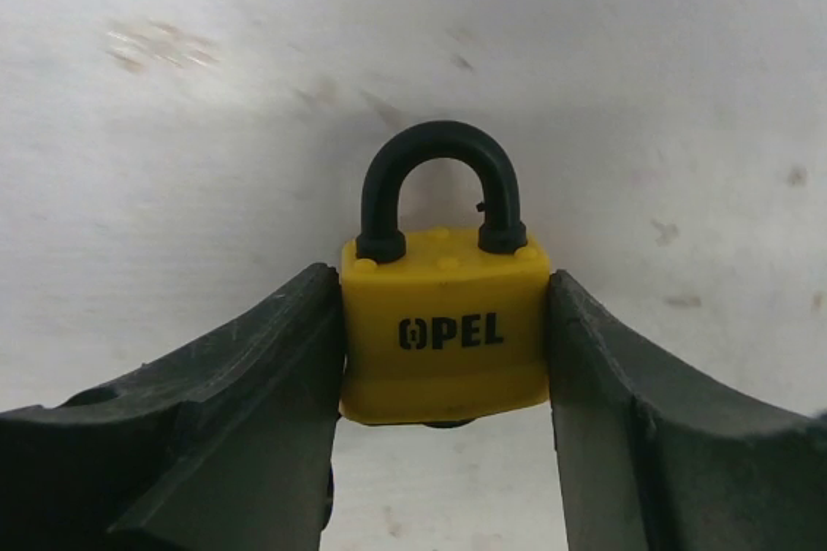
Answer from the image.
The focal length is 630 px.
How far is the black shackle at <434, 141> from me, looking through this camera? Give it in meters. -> 0.126
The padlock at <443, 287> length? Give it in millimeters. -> 64
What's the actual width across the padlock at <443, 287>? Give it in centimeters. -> 4.2
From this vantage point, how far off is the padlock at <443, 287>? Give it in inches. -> 5.0
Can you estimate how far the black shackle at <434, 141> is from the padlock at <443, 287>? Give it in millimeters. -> 29
